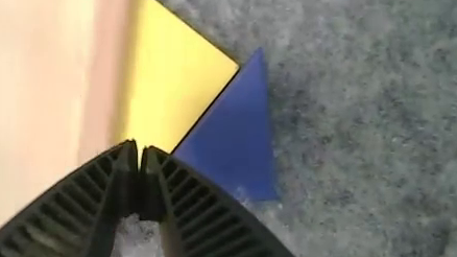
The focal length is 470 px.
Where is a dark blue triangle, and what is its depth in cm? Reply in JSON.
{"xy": [238, 135], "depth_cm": 14.9}
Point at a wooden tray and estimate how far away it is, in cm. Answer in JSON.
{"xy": [111, 41], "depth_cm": 16.2}
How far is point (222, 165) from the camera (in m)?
0.149
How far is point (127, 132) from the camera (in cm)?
15.9
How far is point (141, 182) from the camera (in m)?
0.122
